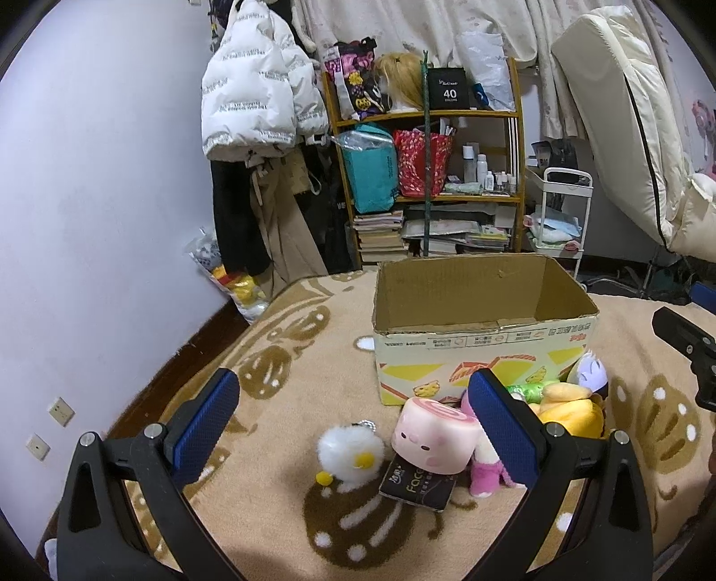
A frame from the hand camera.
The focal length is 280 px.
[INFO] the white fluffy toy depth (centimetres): 21.6
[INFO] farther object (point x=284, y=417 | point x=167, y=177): point x=167, y=177
